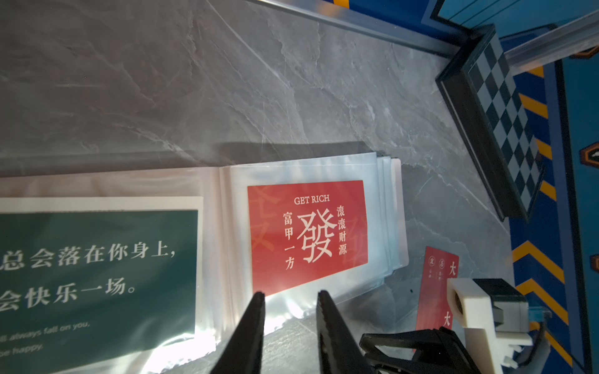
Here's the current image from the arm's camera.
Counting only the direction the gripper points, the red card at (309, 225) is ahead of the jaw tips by 4 inches.
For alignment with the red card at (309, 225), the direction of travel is right.
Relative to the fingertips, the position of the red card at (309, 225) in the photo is higher.
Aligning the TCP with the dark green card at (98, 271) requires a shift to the left.
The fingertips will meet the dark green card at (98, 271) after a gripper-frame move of 5 inches to the left, 1 inch down and 2 inches forward.
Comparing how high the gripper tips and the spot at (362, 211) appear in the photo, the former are lower.
